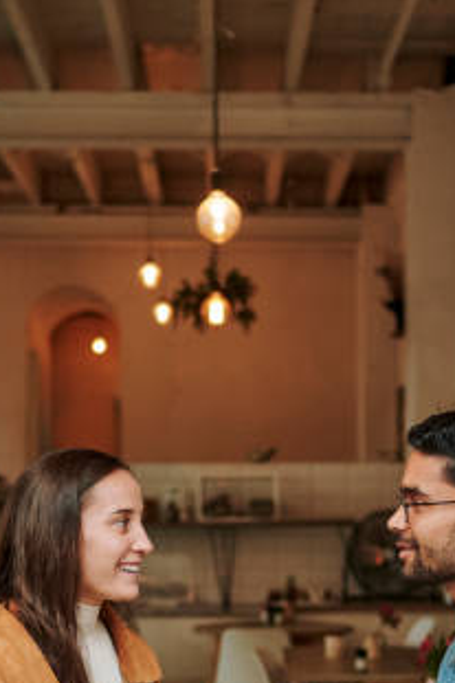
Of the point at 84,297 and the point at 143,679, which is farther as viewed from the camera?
the point at 84,297

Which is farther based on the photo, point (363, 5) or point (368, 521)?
point (368, 521)

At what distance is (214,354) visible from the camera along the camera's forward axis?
14.1 metres

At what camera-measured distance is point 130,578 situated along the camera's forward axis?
6.47 ft

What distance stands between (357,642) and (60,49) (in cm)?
475

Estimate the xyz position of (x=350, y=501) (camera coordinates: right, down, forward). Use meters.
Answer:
(0.99, 1.29, 9.89)

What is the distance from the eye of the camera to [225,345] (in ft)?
46.5

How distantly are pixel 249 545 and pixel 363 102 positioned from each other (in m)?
3.50

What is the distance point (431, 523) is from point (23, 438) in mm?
12356

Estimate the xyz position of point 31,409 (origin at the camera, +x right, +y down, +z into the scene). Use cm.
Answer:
(-222, 78, 1417)

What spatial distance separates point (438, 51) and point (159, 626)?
434cm

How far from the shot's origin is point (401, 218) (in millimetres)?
10906

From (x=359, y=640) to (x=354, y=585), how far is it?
2888mm

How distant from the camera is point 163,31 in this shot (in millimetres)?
8466

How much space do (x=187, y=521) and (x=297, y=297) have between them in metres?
5.20

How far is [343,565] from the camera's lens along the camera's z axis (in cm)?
957

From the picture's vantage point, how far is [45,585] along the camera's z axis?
1924 mm

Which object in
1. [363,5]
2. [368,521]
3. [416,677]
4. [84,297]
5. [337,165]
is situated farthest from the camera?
[84,297]

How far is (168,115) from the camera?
8301 millimetres

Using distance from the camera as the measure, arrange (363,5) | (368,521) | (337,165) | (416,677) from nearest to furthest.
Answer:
(416,677) → (363,5) → (368,521) → (337,165)

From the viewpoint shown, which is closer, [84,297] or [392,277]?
[392,277]

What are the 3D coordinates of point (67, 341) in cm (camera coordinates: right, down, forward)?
(-197, 1, 1535)

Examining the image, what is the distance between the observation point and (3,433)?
1388 cm
